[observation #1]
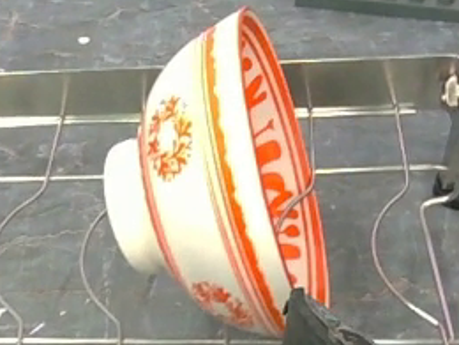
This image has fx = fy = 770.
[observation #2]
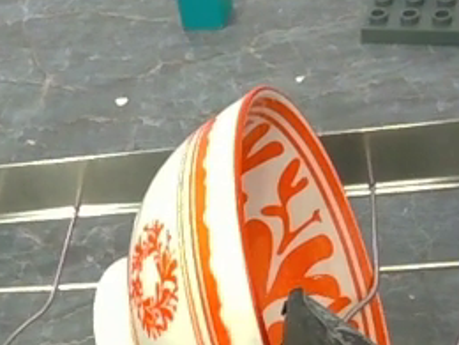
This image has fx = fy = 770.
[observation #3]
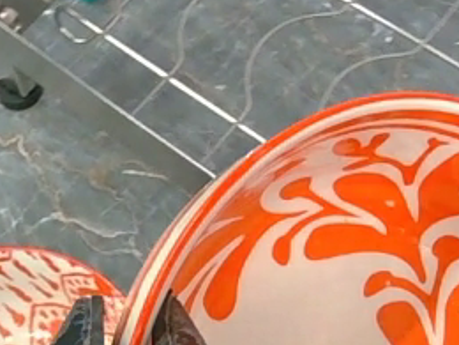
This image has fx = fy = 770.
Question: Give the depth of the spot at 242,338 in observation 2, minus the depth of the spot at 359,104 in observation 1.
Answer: -7.8 inches.

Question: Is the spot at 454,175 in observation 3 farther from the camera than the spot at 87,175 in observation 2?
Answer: No.

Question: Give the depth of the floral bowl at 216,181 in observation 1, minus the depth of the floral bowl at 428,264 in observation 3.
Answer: 2.0 inches.

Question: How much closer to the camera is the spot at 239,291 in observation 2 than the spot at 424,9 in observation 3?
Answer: 10.3 inches.

